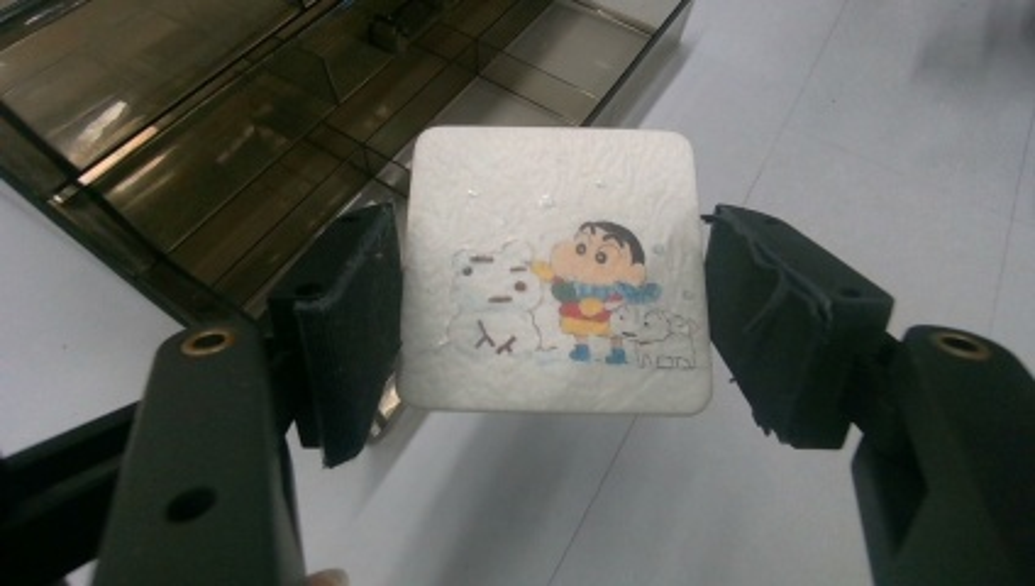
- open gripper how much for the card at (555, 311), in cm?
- 5.2 cm or so.
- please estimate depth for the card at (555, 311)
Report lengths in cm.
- 9.2 cm or so.
